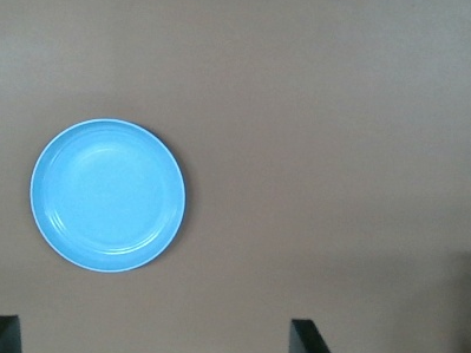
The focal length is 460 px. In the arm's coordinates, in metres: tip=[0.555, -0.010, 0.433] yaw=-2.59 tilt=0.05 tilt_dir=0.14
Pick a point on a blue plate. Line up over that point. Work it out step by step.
Blue plate: at (108, 194)
Spot straight below the gripper: (194, 178)
Error right in the image: about -0.114 m
Error up in the image: about -0.020 m
Image right, in the arm's axes = (cos(yaw), sin(yaw)) = (cos(-2.59), sin(-2.59)) = (-0.852, -0.524)
Image up, in the arm's axes = (-sin(yaw), cos(yaw)) = (0.524, -0.852)
Move = error right * image right + error up * image up = -0.114 * (-0.852, -0.524) + (-0.020) * (0.524, -0.852) = (0.087, 0.077) m
Target = tip + move = (0.555, -0.010) + (0.087, 0.077) = (0.642, 0.067) m
Distance to move = sqrt(0.087^2 + 0.077^2) = 0.116 m
Lined up to begin with (within 0.02 m)? 0.116 >= 0.02, so no
